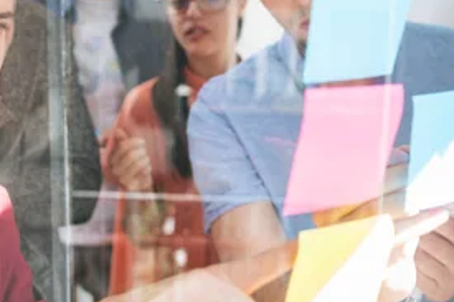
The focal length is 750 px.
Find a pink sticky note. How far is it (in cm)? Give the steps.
Pixel: (342, 146)
Opposite edges: (301, 213), (382, 84)
Span in pixels = sqrt((382 - 301)^2 + (213 - 84)^2) = 152 px
True span: about 8.6 cm
Distance from the camera = focal length * true span / span in pixels = 750 * 8.6 / 152 = 42.4 cm
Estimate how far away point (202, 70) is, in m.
0.42
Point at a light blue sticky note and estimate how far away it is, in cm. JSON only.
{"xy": [357, 12], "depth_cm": 41.8}
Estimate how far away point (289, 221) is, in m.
0.44
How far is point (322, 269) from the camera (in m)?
0.44
